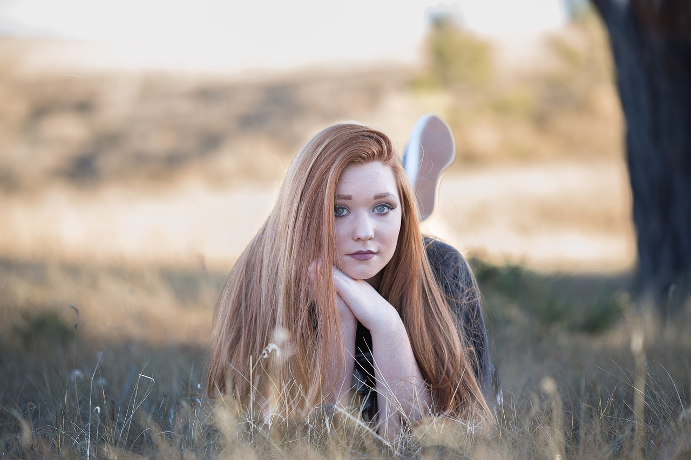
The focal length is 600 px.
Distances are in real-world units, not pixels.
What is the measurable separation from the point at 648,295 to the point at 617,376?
3060mm

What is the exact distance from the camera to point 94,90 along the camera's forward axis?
30438 mm

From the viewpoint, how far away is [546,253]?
900 cm

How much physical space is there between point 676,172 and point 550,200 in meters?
9.10

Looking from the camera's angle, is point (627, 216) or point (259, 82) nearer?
point (627, 216)

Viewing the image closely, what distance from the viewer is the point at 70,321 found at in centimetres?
416

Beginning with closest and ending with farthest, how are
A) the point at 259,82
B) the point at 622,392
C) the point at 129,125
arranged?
the point at 622,392 → the point at 129,125 → the point at 259,82

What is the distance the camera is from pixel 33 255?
19.6 feet

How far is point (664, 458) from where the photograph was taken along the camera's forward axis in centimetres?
171

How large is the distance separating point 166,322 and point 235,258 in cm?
327

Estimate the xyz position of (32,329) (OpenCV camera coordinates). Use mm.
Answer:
(-2002, 634, 3846)

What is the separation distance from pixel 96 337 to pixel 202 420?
2330 millimetres

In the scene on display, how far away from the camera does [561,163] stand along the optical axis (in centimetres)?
2178

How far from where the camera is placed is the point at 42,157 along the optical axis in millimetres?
23938

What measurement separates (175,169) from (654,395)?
23.5 metres

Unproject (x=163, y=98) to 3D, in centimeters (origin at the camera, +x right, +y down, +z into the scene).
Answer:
(-961, -695, 3175)

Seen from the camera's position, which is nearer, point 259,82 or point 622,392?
point 622,392

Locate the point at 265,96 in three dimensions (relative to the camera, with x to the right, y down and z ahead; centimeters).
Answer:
(-458, -765, 3441)

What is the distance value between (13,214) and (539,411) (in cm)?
869

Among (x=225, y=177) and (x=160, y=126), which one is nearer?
(x=225, y=177)

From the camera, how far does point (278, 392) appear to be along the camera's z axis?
75.9 inches

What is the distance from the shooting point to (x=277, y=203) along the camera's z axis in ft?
6.66

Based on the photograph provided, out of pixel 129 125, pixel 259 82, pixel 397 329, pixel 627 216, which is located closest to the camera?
pixel 397 329
